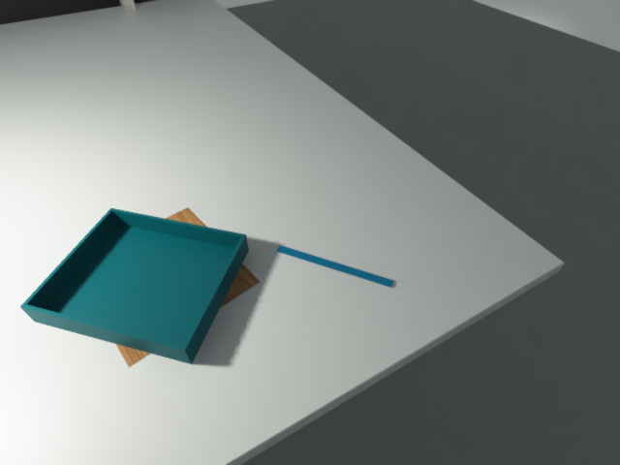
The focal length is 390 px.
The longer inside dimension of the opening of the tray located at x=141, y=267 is 26.9 cm.
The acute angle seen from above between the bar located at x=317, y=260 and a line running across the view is 23 deg.
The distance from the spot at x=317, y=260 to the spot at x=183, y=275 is 24.1 cm.
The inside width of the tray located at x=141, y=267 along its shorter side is 22.2 cm.
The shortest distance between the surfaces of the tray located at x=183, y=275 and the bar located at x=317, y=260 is 5.3 cm.
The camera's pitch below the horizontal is 46 deg.
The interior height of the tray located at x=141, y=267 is 3.7 cm.
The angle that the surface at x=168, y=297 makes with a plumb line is 90 deg.
